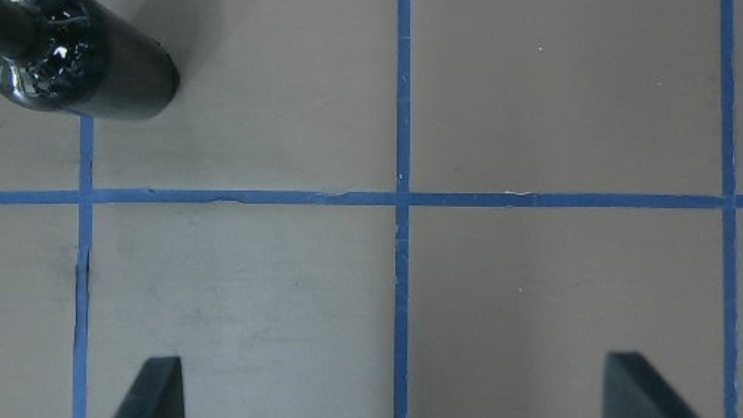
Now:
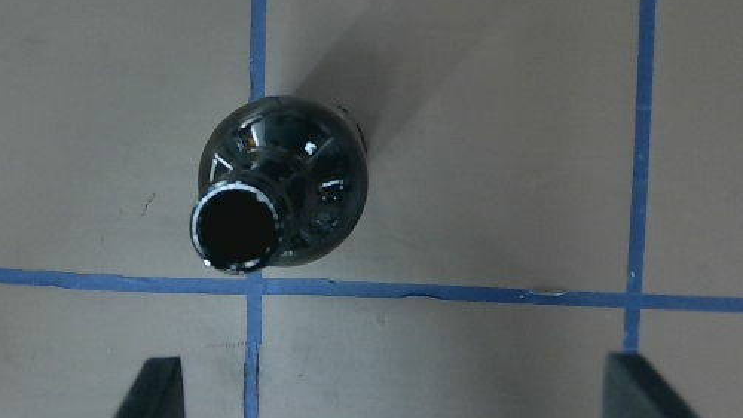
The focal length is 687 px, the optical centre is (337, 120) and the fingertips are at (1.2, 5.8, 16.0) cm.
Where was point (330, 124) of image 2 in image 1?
[91, 9]
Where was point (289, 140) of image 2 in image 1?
[46, 8]
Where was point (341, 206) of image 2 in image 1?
[85, 58]
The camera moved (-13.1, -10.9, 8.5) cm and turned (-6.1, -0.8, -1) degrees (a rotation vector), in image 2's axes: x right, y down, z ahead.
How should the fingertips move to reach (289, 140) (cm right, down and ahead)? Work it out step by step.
In image 1: (46, 8)
Lens distortion: small
Corrected for the turn = (46, 8) rotated by (6.1, 0.8, 1) degrees = (53, -73)
Shift in x = 53 − 289 = -236 px
Pixels from centre = 53 − 337 = -284 px
Depth = (focal length × move right − pixels from centre × move ahead) / shift = (687 × (-13.1) − (-284) × 8.5) / (-236) = (-8999.7 − (-2414)) / (-236) = -6585.7 / (-236) = 27.9 cm
Right of the camera = (x − centre x) × depth / focal length = (289 − 337) × 27.9 / 687 = -1.9 cm
Down from the camera = (y − centre y) × depth / focal length = (140 − 120) × 27.9 / 687 = 0.8 cm
From the fingertips = (right, down, depth) − fingertips = (-1.9, 0.8, 27.9) − (1.2, 5.8, 16.0) = (-3.1, -5.0, 11.9) cm
Between the fingers? no
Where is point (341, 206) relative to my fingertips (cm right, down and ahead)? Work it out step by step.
In image 1: (85, 58)
Lens distortion: small
Corrected for the turn = (85, 58) rotated by (6.1, 0.8, 1) degrees = (94, -21)
Shift in x = 94 − 341 = -247 px
Pixels from centre = 94 − 337 = -243 px
Depth = (focal length × move right − pixels from centre × move ahead) / shift = (687 × (-13.1) − (-243) × 8.5) / (-247) = (-8999.7 − (-2065.5)) / (-247) = -6934.2 / (-247) = 28.1 cm
Right of the camera = (x − centre x) × depth / focal length = (341 − 337) × 28.1 / 687 = 0.2 cm
Down from the camera = (y − centre y) × depth / focal length = (206 − 120) × 28.1 / 687 = 3.5 cm
From the fingertips = (right, down, depth) − fingertips = (0.2, 3.5, 28.1) − (1.2, 5.8, 16.0) = (-1.0, -2.3, 12.1) cm
Between the fingers? no
